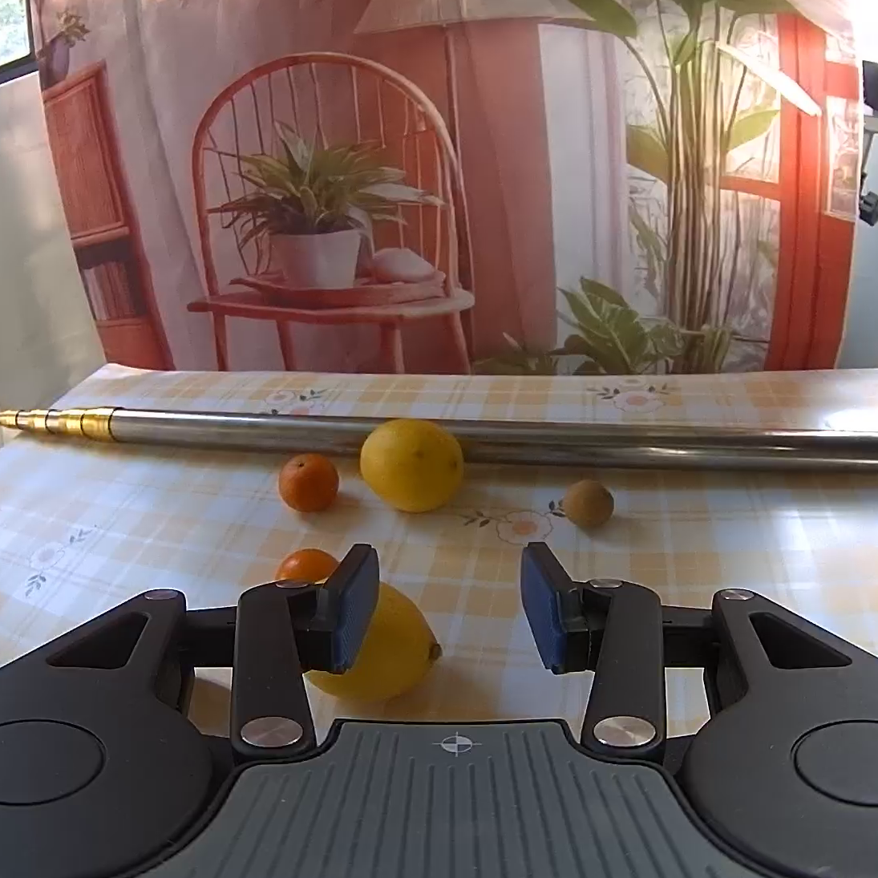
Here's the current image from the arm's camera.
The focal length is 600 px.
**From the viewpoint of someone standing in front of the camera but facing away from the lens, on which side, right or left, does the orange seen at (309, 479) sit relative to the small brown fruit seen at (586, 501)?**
Left

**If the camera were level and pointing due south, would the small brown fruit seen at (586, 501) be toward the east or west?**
West

